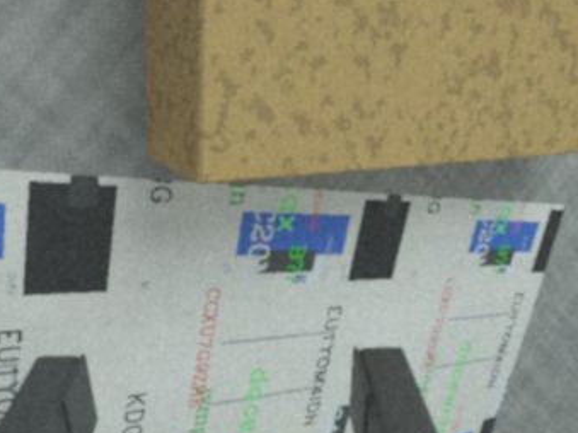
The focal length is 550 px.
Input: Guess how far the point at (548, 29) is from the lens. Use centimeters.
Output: Depth: 18.2 cm.
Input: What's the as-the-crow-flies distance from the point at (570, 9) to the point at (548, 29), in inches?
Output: I'd say 0.4 in.
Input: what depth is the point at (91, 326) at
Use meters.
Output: It's about 0.167 m away.
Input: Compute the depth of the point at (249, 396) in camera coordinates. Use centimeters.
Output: It's 21.1 cm away.
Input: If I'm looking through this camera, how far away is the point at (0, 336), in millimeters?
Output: 153 mm, roughly.
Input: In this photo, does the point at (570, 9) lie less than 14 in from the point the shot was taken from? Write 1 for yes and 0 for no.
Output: 1
